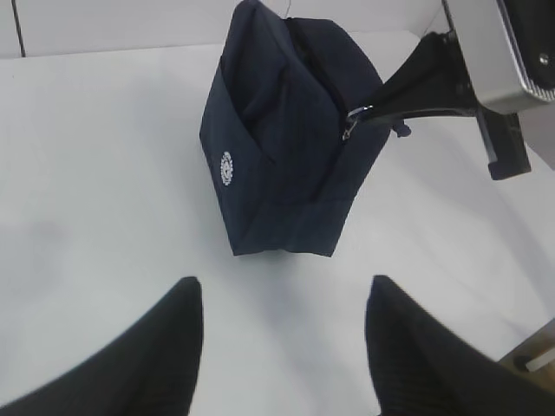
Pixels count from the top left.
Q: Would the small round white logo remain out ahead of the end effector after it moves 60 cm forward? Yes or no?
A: no
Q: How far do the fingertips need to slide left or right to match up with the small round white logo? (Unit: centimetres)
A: Close to 5.4 cm left.
